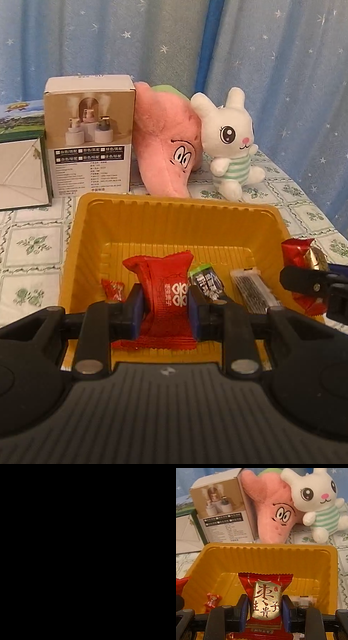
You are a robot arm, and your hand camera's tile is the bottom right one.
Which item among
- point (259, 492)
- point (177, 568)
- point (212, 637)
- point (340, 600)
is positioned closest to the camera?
point (212, 637)

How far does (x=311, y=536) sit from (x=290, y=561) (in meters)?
0.14

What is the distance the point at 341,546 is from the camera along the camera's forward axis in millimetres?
383

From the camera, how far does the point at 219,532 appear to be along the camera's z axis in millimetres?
470

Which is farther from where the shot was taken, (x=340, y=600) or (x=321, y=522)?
(x=321, y=522)

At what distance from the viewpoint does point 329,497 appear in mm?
361

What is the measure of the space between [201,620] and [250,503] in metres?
0.39

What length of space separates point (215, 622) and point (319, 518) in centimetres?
35.8

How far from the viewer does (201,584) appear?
1.116 feet

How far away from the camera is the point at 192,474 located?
2.336 feet

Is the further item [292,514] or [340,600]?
[292,514]

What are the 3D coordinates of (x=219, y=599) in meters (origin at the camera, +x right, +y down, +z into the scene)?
(-0.083, 0.086, 0.330)

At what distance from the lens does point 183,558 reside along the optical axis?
48.5 centimetres

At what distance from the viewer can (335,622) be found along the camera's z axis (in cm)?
8.3

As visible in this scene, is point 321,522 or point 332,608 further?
point 321,522

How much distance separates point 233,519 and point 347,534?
11.40 inches

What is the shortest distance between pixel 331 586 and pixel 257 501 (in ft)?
0.92

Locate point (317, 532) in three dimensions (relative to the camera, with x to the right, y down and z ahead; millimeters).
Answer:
(124, -48, 385)

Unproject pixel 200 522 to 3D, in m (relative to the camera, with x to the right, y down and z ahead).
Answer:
(-0.166, -0.085, 0.457)

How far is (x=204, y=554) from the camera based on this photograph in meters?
0.36

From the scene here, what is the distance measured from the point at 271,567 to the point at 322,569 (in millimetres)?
99

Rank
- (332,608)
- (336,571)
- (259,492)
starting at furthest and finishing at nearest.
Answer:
(259,492) → (336,571) → (332,608)

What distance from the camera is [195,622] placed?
8.4cm
